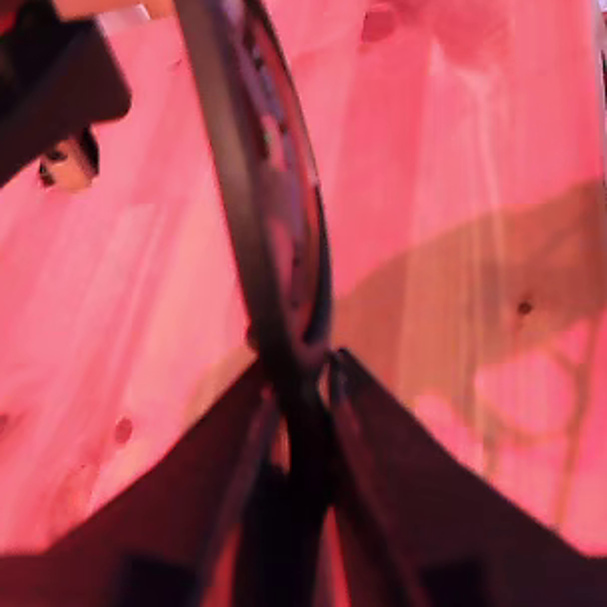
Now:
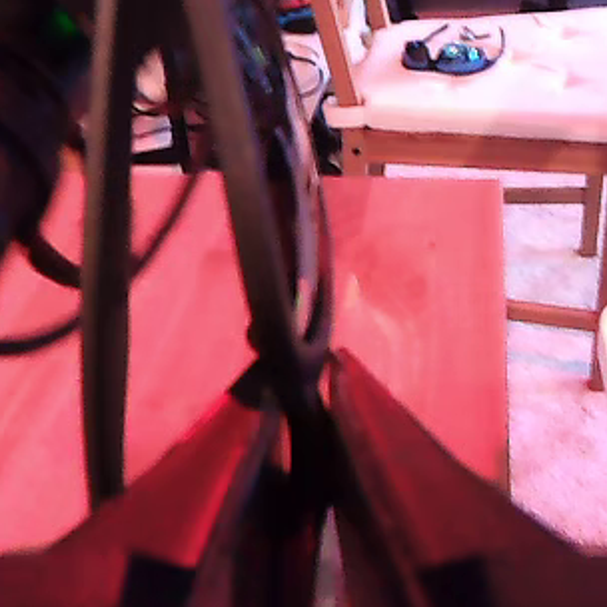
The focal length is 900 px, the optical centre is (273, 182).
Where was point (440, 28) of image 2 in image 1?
out of view
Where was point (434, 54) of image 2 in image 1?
out of view
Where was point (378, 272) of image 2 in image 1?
[459, 29]
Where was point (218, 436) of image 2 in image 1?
on the gripper
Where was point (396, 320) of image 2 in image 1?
[481, 72]
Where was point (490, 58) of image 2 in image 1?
out of view
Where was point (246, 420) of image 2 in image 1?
on the gripper
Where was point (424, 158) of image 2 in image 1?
out of view
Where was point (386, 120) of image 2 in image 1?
out of view
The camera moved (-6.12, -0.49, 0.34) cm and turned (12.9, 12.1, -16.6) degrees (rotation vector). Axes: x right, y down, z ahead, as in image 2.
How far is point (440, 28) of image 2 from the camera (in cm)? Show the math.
In image 1: out of view, so can't triangulate
Estimated depth ≈ 152.0 cm
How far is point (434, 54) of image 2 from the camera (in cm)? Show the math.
In image 1: out of view, so can't triangulate
Estimated depth ≈ 141.8 cm
